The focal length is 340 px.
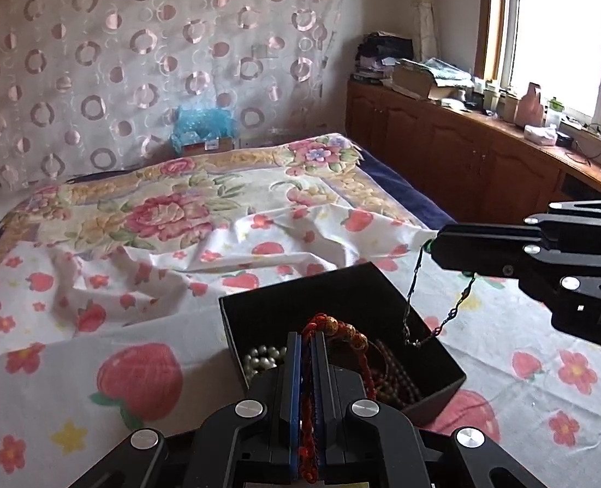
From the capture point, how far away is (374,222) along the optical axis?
32.07 inches

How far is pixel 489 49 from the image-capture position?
58.18 inches

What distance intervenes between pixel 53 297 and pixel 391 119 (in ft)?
6.080

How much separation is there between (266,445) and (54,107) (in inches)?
82.18

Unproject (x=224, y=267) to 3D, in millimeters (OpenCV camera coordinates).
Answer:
(-174, 53, 751)

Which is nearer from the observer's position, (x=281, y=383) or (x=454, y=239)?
(x=281, y=383)

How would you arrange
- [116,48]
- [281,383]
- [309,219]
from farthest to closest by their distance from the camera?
[116,48] → [309,219] → [281,383]

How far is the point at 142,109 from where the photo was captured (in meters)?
1.680

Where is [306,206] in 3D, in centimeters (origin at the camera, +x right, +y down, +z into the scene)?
(1.8, -11.7, 103.4)

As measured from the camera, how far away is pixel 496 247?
126mm

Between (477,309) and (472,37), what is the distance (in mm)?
1959

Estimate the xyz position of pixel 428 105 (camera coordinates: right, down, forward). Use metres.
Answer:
(0.652, -0.721, 1.539)

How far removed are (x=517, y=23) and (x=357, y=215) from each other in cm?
175.2

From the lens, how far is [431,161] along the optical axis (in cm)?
163.2

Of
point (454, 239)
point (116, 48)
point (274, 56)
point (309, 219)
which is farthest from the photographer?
point (274, 56)

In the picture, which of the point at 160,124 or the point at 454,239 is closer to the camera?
the point at 454,239

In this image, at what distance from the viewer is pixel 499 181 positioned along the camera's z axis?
1.270 m

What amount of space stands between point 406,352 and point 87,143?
2.022 meters

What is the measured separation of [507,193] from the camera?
124.1cm

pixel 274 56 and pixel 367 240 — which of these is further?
pixel 274 56

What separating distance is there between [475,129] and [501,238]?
1.482 meters

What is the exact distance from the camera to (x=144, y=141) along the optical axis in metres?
1.778

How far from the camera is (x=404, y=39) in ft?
5.951
